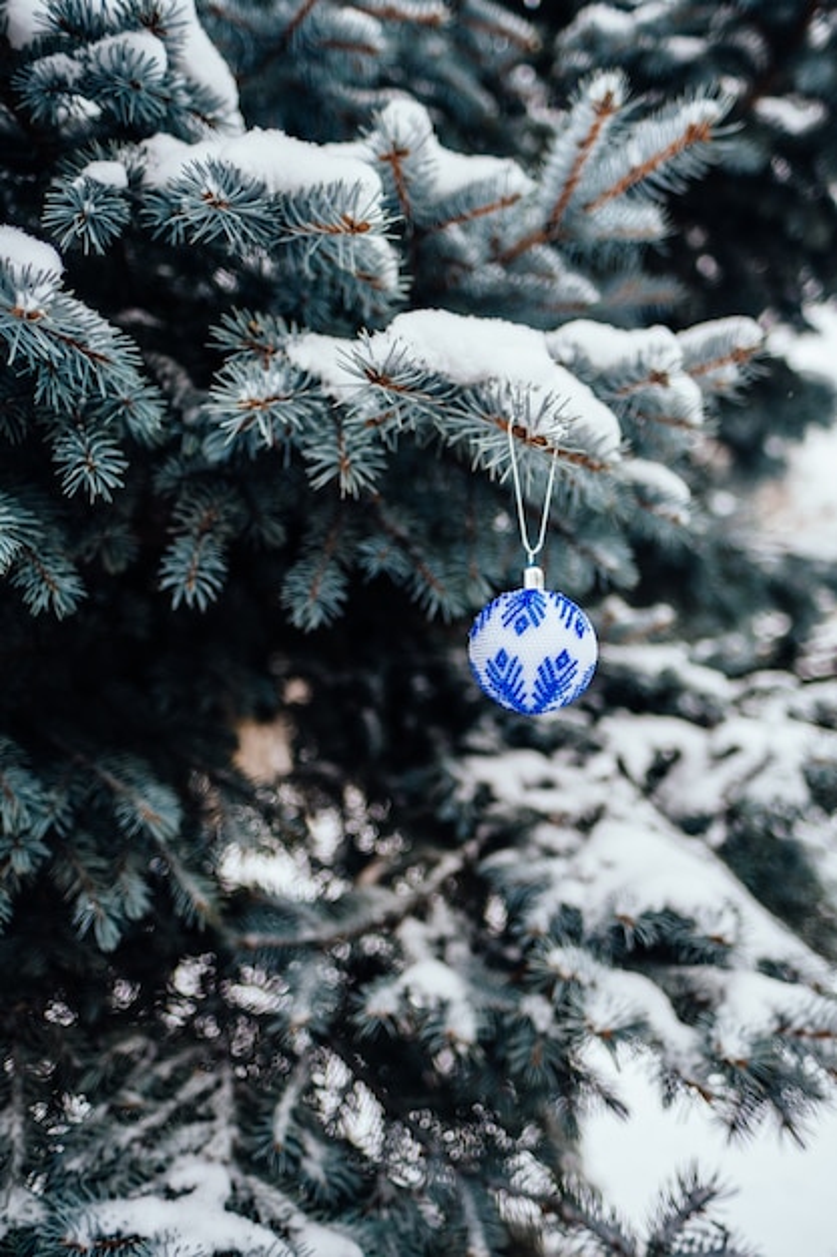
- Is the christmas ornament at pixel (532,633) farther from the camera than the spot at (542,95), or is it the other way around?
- The spot at (542,95)
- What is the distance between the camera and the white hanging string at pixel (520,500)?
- 58.1 cm
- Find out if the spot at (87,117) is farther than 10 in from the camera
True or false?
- True
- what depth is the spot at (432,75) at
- 77.4 cm
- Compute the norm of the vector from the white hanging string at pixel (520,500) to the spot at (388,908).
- 30.1 cm
